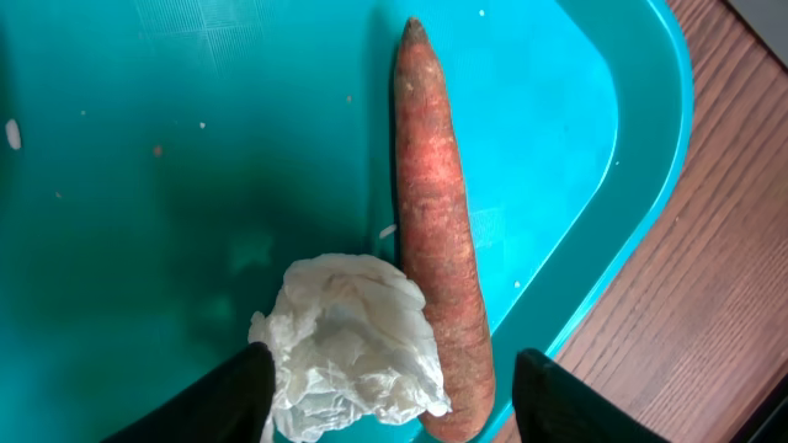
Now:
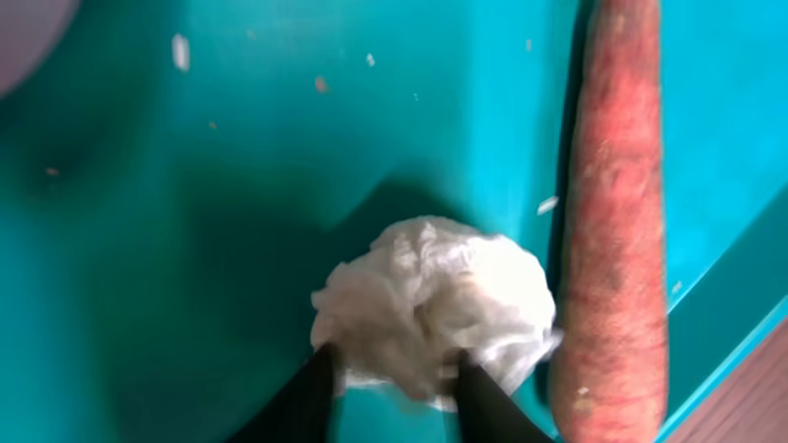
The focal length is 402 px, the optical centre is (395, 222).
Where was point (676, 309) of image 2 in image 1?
[517, 304]
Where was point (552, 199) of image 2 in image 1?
[391, 227]
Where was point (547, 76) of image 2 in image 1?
[369, 126]
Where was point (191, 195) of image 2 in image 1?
[48, 257]
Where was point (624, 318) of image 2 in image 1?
[444, 325]
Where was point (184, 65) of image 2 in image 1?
[17, 145]
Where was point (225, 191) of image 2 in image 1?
[82, 251]
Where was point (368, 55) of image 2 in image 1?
[201, 124]
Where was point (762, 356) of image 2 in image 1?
[599, 331]
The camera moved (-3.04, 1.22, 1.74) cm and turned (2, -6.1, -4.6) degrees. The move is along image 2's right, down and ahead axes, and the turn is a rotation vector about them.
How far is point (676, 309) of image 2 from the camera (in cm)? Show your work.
Match in image 1: (517, 304)
Lens distortion: small
Corrected for the turn = (517, 304) rotated by (-2, 6.1, 4.6) degrees = (559, 334)
Parallax in x = 559 - 676 = -117 px
Pixels from centre = 559 - 395 = 164 px
Depth = (focal length · move right - pixels from centre · move ahead) / parallax = (402 · (-3.04) - 164 · 1.74) / (-117) = (-1222.08 - 285.36) / (-117) = -1507.44 / (-117) = 12.9 cm
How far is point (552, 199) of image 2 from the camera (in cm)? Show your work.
Match in image 1: (391, 227)
Lens distortion: small
Corrected for the turn = (391, 227) rotated by (-2, 6.1, 4.6) degrees = (433, 242)
Parallax in x = 433 - 552 = -119 px
Pixels from centre = 433 - 395 = 38 px
Depth = (focal length · move right - pixels from centre · move ahead) / parallax = (402 · (-3.04) - 38 · 1.74) / (-119) = (-1222.08 - 66.12) / (-119) = -1288.2 / (-119) = 10.8 cm
